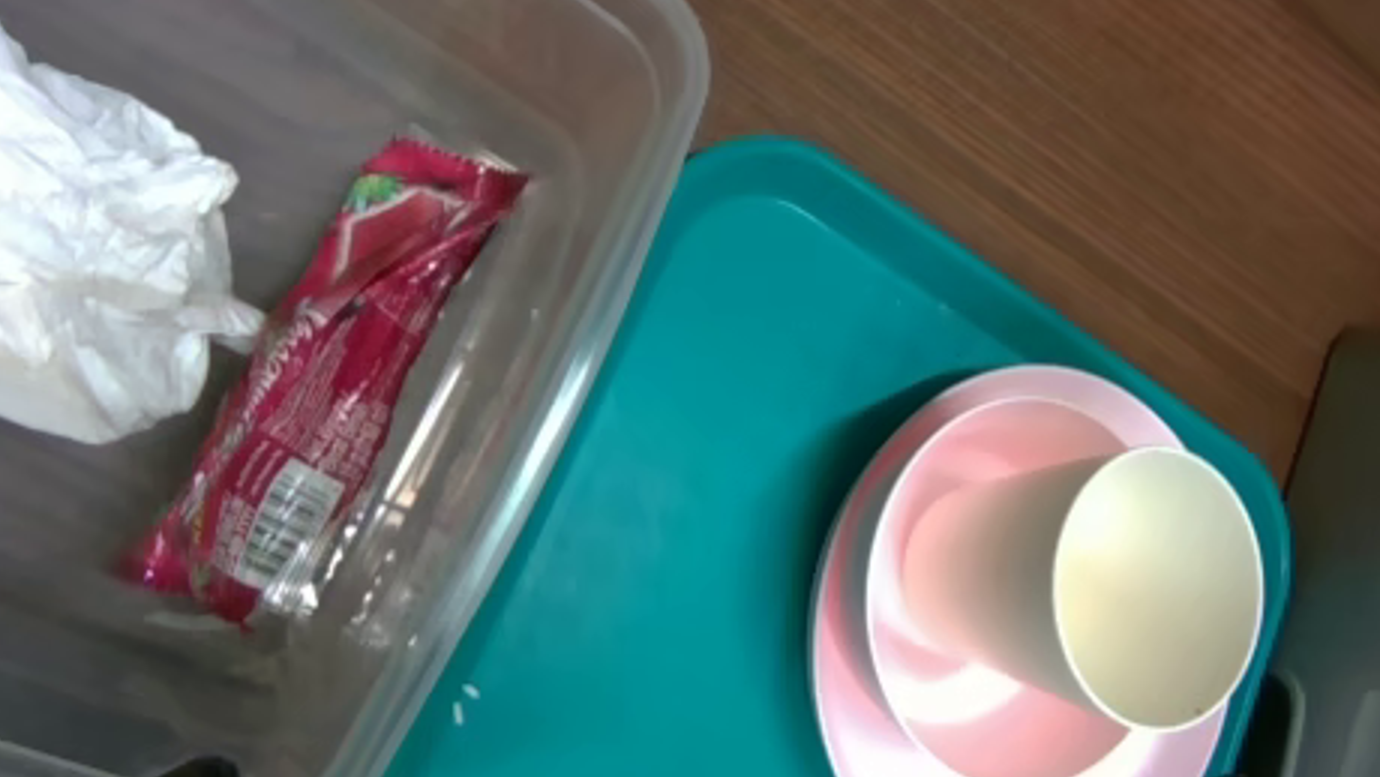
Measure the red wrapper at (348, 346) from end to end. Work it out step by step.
Physical size ≈ 13.2 cm
Endpoints: (198, 600), (461, 157)
Apparent size = √((461 − 198)² + (600 − 157)²) = 515 px
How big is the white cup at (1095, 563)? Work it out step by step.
Physical size ≈ 9.5 cm
Endpoints: (939, 501), (1257, 628)
Apparent size = √((1257 − 939)² + (628 − 501)²) = 342 px
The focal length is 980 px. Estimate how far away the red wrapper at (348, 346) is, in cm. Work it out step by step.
Distance = focal length × physical size ÷ apparent size = 980 × 13.2 ÷ 515 = 25.1 cm
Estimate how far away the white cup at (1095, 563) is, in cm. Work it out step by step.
Distance = focal length × physical size ÷ apparent size = 980 × 9.5 ÷ 342 = 27.2 cm
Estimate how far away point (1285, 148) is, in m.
0.424
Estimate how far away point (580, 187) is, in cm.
28.2
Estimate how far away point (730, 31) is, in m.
0.315
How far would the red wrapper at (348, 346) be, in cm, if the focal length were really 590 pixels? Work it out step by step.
Distance = focal length × physical size ÷ apparent size = 590 × 13.2 ÷ 515 = 15.1 cm
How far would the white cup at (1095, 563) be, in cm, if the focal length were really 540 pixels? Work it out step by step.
Distance = focal length × physical size ÷ apparent size = 540 × 9.5 ÷ 342 = 15.0 cm
